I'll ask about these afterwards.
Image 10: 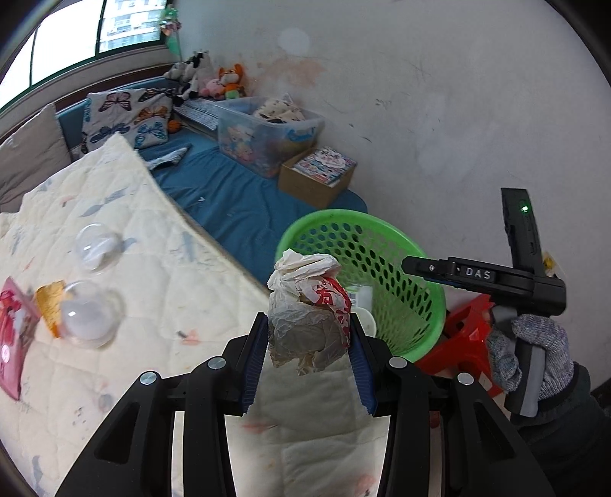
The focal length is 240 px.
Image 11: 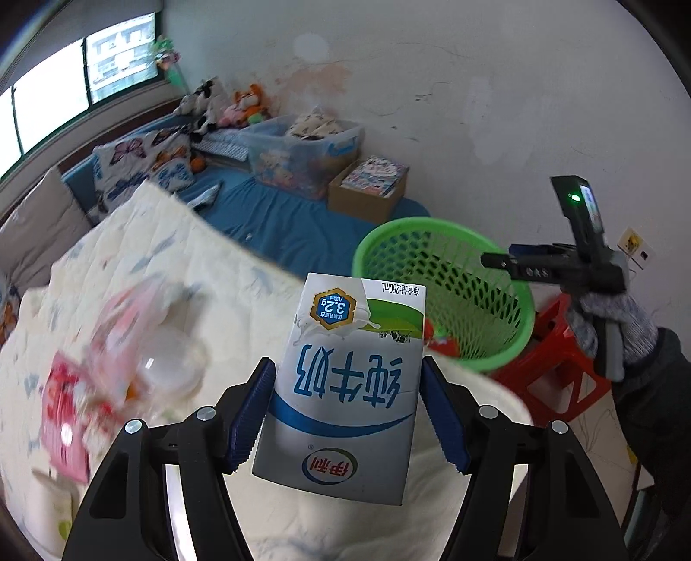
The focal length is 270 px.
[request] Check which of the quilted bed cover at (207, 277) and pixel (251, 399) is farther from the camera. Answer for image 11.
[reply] quilted bed cover at (207, 277)
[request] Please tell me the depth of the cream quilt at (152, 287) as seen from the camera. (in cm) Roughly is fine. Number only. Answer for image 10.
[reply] 20
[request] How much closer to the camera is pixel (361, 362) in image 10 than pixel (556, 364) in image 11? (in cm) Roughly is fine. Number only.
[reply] 47
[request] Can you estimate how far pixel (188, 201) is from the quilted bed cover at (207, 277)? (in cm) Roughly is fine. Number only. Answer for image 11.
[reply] 96
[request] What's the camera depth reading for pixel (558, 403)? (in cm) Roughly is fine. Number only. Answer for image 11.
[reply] 76
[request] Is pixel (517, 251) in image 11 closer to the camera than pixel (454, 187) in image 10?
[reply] yes
